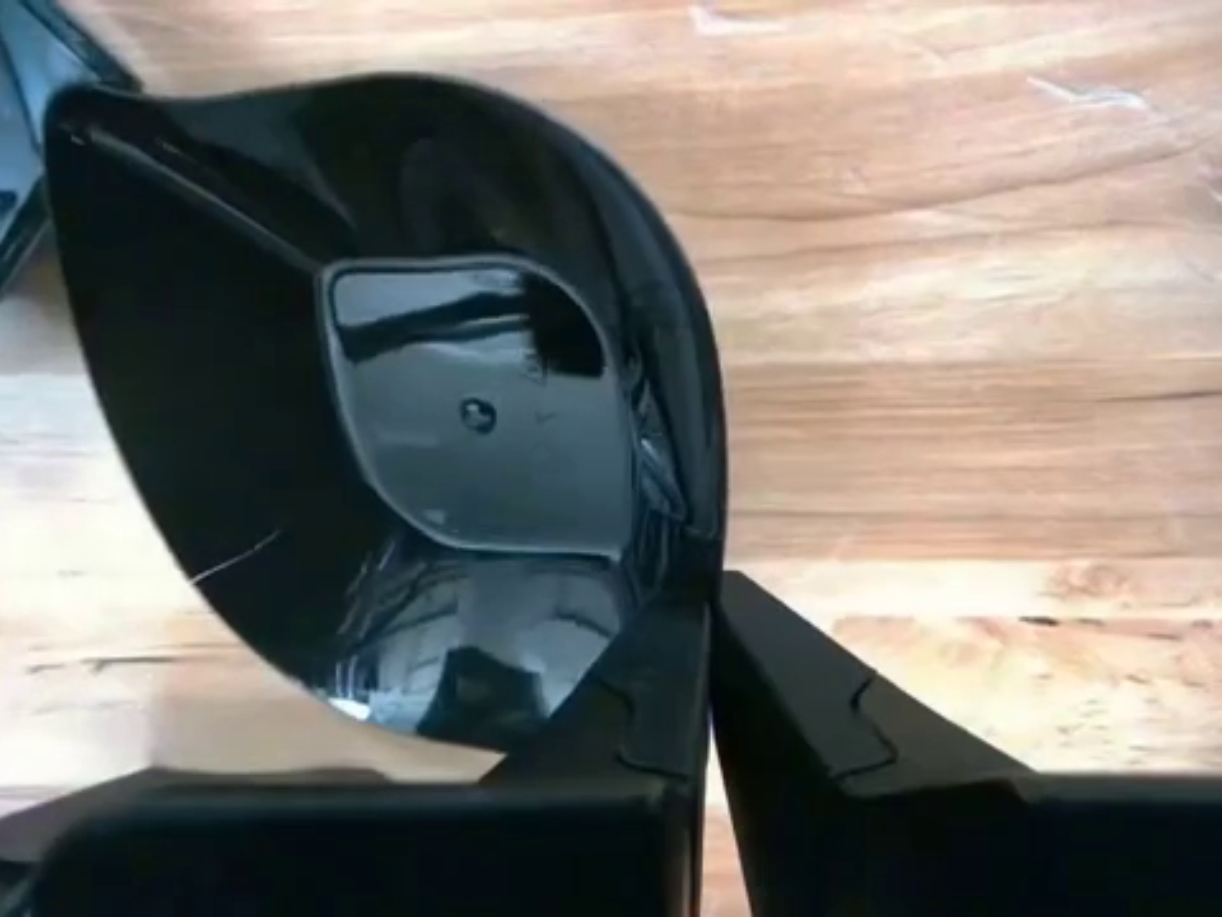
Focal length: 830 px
How wide is the wavy-rimmed mini plate at pixel (406, 436) from the gripper's point of view? Answer in millimetres. Answer: 93
